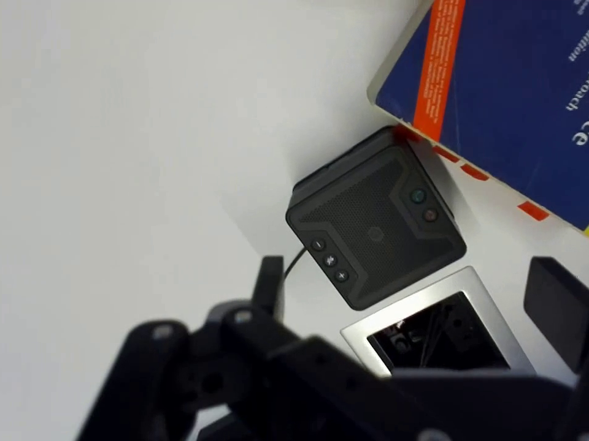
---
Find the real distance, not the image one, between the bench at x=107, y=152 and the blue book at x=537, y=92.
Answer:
The distance is about 397 millimeters.
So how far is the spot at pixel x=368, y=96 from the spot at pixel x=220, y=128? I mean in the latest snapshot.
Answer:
Roughly 142 millimeters.
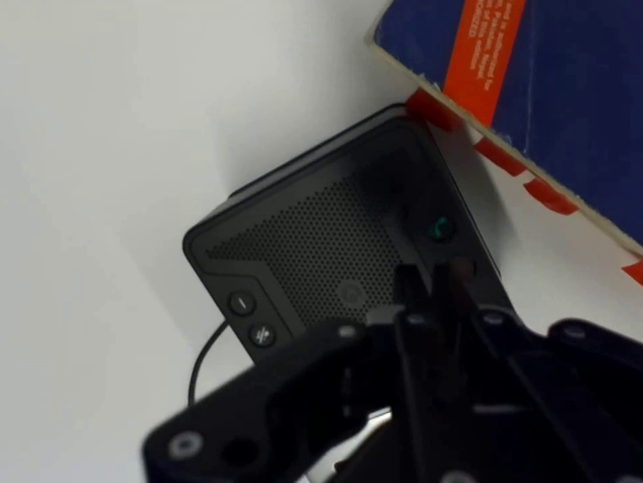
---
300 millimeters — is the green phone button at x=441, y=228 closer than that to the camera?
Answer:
Yes
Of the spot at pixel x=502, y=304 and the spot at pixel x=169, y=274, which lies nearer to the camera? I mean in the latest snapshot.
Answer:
It's the spot at pixel x=502, y=304.
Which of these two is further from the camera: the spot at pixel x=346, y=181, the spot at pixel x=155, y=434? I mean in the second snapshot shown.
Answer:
Farther: the spot at pixel x=346, y=181
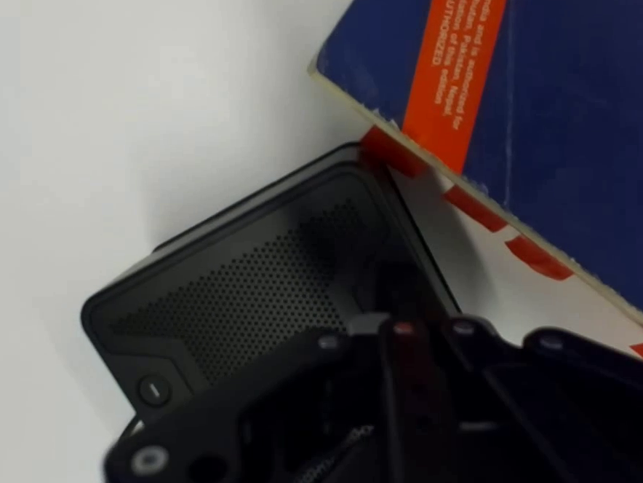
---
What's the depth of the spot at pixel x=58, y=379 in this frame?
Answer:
About 271 millimeters.
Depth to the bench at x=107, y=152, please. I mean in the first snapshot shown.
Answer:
It's roughly 458 millimeters from the lens.
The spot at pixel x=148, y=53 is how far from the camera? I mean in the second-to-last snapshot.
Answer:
About 263 millimeters from the camera.
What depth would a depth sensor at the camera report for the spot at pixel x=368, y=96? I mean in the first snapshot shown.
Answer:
402 millimeters.
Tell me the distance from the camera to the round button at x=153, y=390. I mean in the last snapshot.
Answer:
It's roughly 192 millimeters from the lens.
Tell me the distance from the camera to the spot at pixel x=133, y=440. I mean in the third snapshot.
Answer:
I'd say 90 millimeters.
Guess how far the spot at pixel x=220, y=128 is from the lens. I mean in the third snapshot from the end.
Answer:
Roughly 434 millimeters.
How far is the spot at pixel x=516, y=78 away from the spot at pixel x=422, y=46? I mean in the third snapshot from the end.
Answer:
Just about 81 millimeters.
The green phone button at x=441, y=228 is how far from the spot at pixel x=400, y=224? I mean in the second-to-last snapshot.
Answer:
I'd say 17 millimeters.
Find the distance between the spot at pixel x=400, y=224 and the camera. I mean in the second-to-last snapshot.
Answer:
About 208 millimeters from the camera.
